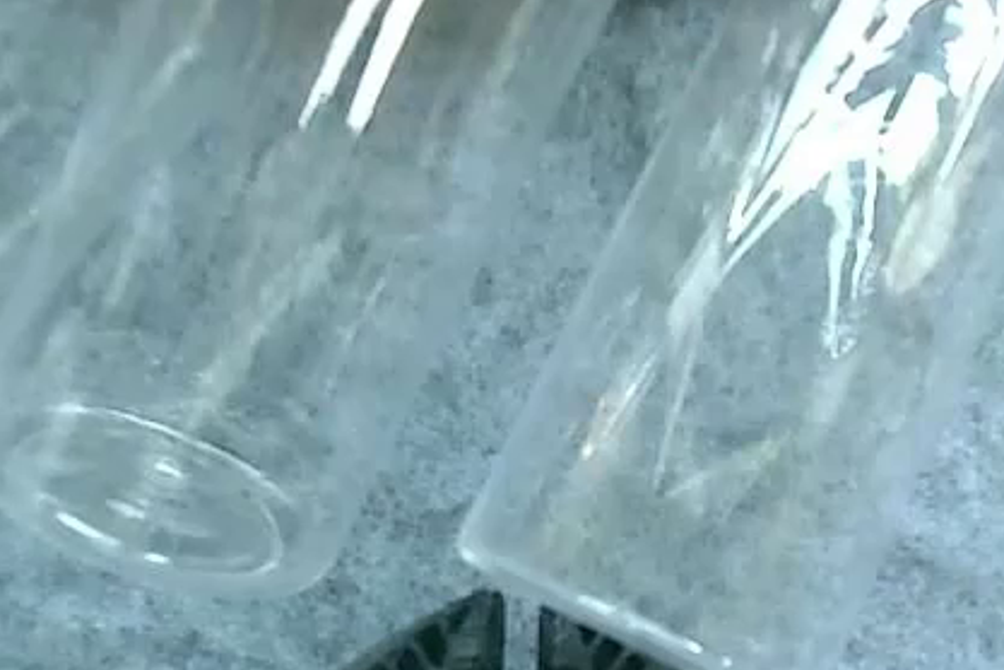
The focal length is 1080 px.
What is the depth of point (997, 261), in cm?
14.4
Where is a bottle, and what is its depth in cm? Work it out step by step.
Pixel: (709, 456)
Endpoints: (653, 158), (979, 321)
Size in the image = sqrt((979 - 653)^2 + (321 - 158)^2) = 364 px
Physical size ≈ 4.8 cm
Depth = focal length * physical size / size in the image = 1080 * 4.8 / 364 = 14.2 cm
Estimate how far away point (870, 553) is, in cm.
13.8
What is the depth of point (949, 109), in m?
0.147
